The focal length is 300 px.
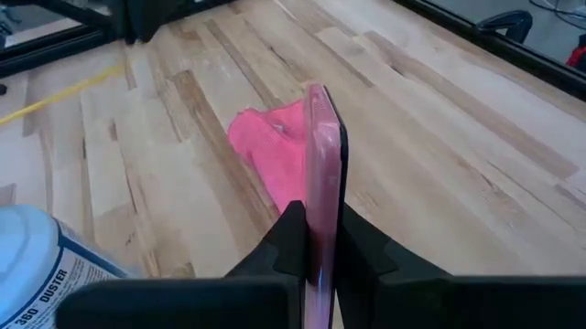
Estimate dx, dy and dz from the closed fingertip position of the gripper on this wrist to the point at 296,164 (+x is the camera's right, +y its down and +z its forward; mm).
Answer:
(-4, -19, 197)

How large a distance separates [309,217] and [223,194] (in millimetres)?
269

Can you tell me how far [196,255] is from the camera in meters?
0.29

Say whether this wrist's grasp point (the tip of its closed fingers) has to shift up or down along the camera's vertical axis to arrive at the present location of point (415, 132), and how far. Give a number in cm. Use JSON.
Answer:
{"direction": "up", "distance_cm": 5.8}

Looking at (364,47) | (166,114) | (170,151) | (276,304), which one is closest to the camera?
(276,304)

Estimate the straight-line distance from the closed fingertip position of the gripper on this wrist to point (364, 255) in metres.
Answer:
0.04

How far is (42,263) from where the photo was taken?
141 mm

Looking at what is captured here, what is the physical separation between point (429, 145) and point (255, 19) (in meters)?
0.42

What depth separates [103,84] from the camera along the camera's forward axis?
1.638ft

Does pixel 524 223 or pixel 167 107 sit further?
pixel 167 107

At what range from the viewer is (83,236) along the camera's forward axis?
32.2cm

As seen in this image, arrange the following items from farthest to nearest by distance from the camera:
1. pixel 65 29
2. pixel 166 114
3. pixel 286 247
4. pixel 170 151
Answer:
pixel 65 29
pixel 166 114
pixel 170 151
pixel 286 247

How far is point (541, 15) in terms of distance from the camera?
206.4 centimetres

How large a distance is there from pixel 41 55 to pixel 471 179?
0.74 m

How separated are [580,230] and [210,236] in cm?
35.3

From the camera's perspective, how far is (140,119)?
1.419ft

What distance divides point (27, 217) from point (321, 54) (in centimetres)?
43.7

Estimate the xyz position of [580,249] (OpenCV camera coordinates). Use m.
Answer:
(0.259, 0.076, 0.261)

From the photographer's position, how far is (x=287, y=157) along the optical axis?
0.31 metres

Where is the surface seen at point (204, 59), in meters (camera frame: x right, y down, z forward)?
(-0.148, -0.183, 0.512)

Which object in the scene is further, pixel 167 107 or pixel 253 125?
pixel 167 107

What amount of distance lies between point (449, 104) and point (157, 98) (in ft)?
1.38

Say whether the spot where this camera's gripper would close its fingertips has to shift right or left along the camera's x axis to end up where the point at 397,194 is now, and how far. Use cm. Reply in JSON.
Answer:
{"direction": "right", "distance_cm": 10.4}

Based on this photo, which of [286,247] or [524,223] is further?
[524,223]

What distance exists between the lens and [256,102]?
42.8 centimetres

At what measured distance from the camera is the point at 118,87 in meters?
0.49

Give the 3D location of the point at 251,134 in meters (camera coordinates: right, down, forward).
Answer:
(-0.045, -0.035, 0.346)
